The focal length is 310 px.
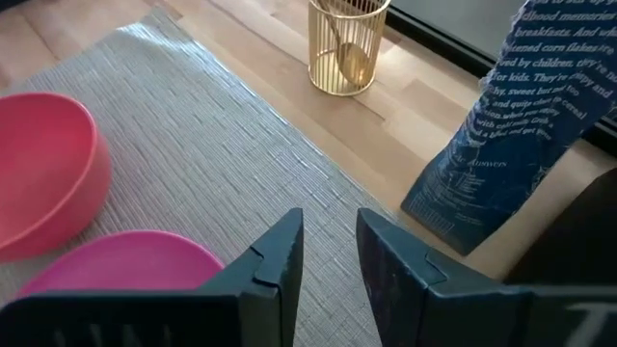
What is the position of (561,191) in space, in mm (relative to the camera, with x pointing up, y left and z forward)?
(-17, -246, 299)

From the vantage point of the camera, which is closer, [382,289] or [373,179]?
[382,289]

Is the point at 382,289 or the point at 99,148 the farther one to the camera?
the point at 99,148

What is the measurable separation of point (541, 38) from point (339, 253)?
0.208 metres

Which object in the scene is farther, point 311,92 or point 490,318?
point 311,92

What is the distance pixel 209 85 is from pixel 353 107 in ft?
0.567

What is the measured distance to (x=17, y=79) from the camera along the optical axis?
0.387m

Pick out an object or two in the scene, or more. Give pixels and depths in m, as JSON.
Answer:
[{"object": "gold spoon", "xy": [349, 59], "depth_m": 0.322}, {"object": "plate", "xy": [126, 260], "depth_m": 0.260}]

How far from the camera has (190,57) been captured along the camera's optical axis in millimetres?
399

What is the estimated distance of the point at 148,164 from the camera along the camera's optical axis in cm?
32.1

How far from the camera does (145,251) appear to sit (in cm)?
26.1

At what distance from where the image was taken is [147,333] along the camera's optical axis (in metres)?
0.037

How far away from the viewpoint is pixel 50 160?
29.4 centimetres

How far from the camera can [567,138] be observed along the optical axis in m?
0.142

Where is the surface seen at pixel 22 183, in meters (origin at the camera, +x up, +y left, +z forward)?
(-0.009, 0.263, 0.287)

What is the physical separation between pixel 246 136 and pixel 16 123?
209 millimetres

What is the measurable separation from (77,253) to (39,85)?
0.260 m

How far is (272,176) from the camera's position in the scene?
31.1 cm
